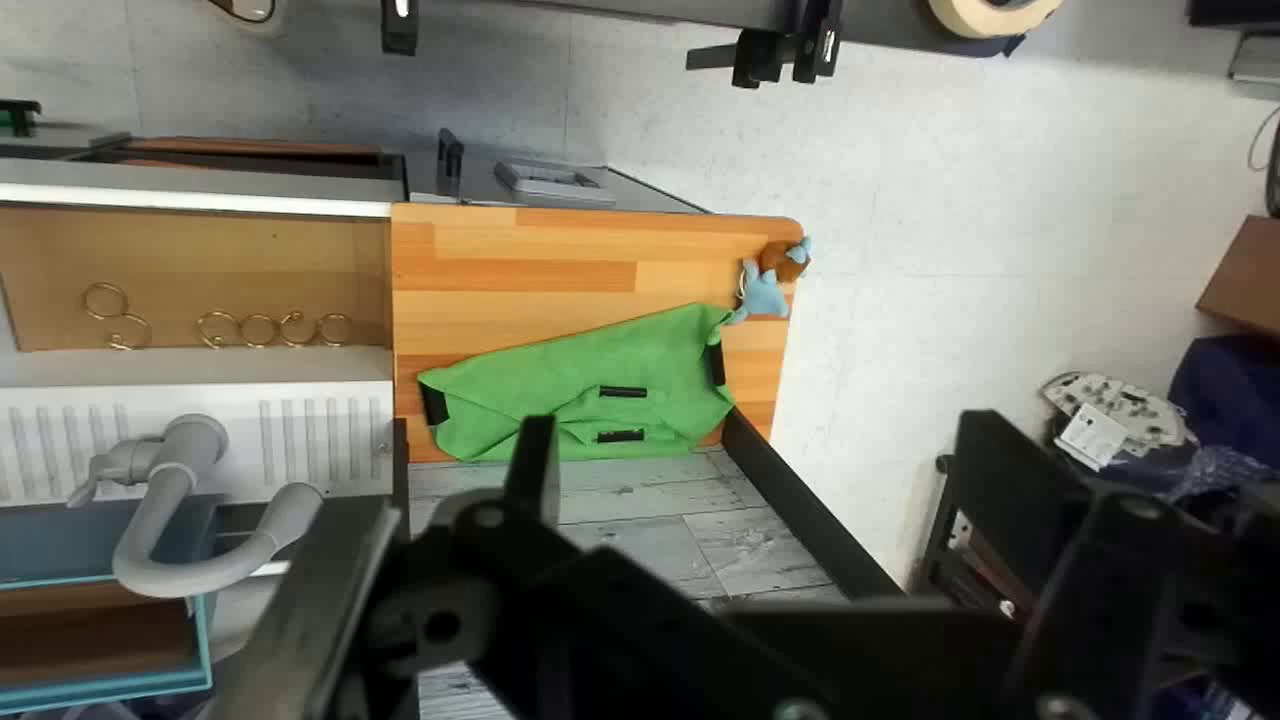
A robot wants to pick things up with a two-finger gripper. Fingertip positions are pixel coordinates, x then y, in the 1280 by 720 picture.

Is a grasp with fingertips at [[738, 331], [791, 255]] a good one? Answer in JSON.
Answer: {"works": false, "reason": "too_narrow"}

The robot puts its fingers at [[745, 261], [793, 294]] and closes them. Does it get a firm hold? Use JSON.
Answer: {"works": true}

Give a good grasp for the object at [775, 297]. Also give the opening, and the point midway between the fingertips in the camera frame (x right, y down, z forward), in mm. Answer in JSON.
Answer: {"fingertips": [[724, 281], [802, 305]], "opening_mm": 86, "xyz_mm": [119, -63, 694]}

